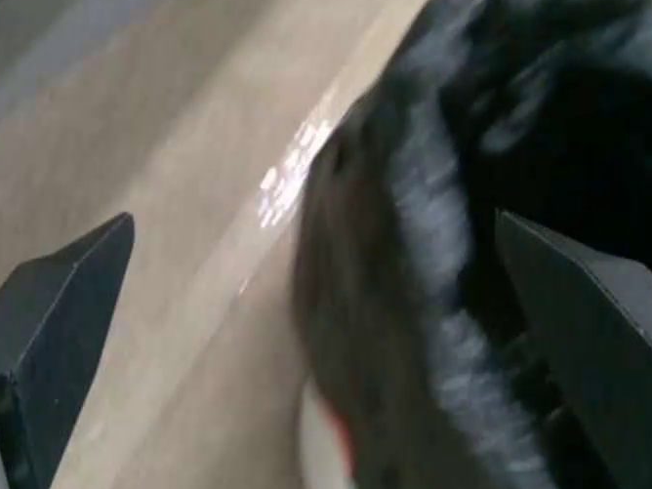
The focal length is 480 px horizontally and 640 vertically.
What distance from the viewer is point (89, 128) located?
1.479ft

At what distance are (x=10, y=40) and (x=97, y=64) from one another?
9.8 centimetres

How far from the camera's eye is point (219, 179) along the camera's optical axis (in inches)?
18.62

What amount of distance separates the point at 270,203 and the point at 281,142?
0.059m

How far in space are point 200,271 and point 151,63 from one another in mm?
193

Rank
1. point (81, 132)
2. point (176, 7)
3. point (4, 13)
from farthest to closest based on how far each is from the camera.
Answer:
point (176, 7) > point (81, 132) > point (4, 13)

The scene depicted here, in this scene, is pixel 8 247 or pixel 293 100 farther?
pixel 293 100

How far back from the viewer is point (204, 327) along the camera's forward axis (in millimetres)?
415

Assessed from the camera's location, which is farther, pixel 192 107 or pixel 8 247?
pixel 192 107

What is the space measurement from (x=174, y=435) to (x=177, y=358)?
4.8 cm

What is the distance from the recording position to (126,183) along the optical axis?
1.452ft

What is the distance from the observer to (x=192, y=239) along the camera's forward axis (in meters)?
0.442

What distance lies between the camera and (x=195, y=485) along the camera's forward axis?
14.48 inches

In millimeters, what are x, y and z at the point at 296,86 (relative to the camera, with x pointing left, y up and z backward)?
(35, 136, -545)

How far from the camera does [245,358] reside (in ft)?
1.367

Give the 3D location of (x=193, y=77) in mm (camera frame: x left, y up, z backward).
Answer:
(145, 137, -509)

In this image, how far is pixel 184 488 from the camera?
365mm

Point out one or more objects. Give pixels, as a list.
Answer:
- trash bin [545, 191]
